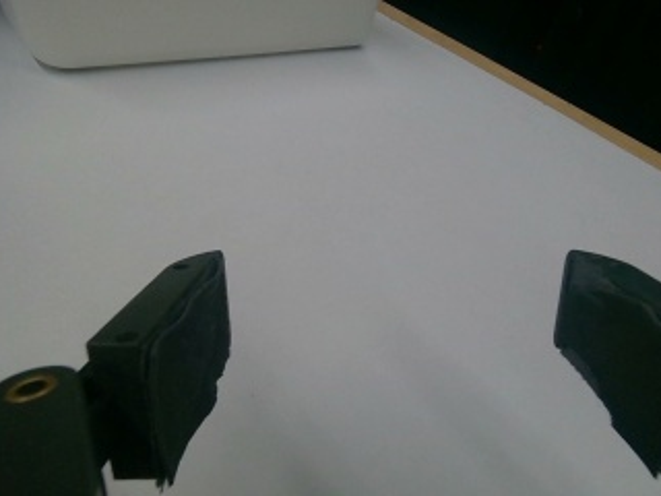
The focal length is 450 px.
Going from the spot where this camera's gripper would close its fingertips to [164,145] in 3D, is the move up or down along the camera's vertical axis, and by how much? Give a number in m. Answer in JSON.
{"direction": "up", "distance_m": 0.062}

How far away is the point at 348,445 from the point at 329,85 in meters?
0.270

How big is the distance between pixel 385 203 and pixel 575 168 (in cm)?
16.9

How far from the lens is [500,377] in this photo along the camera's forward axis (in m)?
0.177

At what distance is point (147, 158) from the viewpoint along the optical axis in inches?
9.38

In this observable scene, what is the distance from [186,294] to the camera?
3.08 inches

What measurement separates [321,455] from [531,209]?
19.9 cm

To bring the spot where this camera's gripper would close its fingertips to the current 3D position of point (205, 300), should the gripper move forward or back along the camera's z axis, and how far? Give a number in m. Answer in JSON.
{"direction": "back", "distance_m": 0.029}

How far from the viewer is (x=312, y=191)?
0.795 ft

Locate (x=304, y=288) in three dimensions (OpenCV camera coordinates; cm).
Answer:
(-1.1, 1.7, 19.3)

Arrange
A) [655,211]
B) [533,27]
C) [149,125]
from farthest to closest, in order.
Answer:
[533,27], [655,211], [149,125]

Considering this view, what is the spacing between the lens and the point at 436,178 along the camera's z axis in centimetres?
27.3

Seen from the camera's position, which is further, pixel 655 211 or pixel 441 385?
pixel 655 211

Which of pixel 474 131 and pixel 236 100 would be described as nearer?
pixel 236 100

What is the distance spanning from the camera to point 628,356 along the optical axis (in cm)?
7.3

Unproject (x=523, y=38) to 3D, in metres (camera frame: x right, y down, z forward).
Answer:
(0.619, -0.672, 1.399)

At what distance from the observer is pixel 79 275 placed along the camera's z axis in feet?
0.584

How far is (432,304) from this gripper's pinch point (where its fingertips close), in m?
0.094

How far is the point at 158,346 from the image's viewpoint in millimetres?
65

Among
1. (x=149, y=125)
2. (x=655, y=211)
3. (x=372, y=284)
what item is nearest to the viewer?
(x=372, y=284)

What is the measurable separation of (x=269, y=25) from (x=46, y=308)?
0.259m

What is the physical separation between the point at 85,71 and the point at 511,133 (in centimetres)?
29.9

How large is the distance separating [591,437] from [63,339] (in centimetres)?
19.4

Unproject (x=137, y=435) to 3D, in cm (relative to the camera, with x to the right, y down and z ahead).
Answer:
(-2.8, 2.7, 6.5)

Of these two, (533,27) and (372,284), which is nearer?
(372,284)

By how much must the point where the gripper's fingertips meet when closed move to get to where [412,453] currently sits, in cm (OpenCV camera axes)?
(1.3, 6.2, 3.7)

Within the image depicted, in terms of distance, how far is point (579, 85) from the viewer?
1.499 metres
